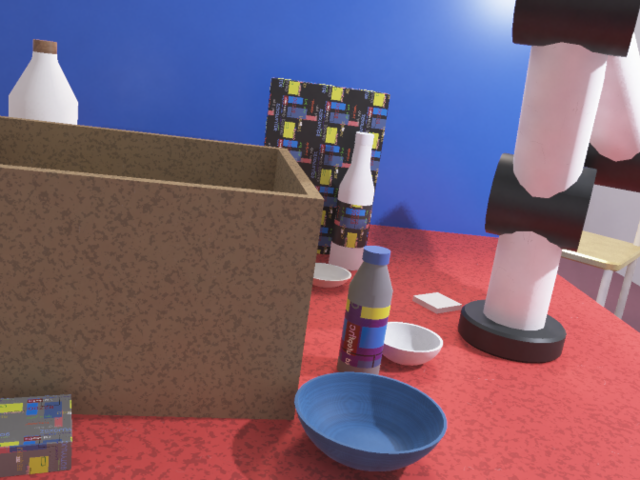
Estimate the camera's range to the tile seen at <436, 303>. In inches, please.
38.8 inches.
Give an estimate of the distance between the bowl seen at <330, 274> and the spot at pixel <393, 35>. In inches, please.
23.0 inches.
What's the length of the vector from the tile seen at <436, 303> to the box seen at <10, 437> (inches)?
25.1 inches.
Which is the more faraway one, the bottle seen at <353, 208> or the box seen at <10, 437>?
The bottle.
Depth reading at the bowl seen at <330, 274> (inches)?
41.6 inches.
